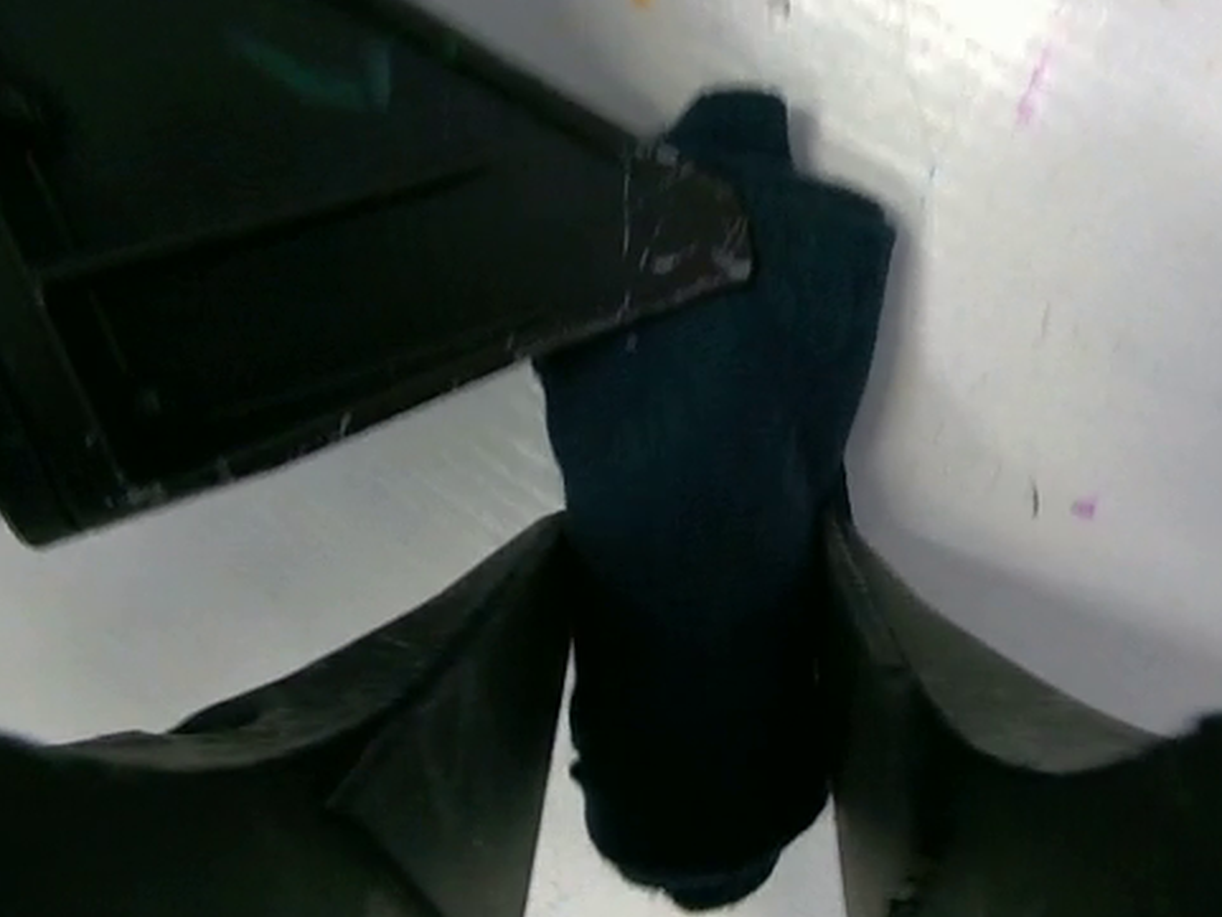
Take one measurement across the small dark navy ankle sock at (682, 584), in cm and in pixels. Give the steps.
Physical size ≈ 10.8 cm
Edge pixels: (646, 885), (741, 93)
Size in the image = √((741 - 646)² + (885 - 93)²) = 798 px
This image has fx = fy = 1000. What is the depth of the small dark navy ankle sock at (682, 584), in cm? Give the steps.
Distance from the camera = focal length · physical size / size in the image = 1000 · 10.8 / 798 = 13.5 cm
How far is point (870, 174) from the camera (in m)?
0.14
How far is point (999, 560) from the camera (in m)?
0.14
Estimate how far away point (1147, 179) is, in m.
0.13
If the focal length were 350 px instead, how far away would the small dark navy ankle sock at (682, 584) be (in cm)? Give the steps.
Distance from the camera = focal length · physical size / size in the image = 350 · 10.8 / 798 = 4.7 cm
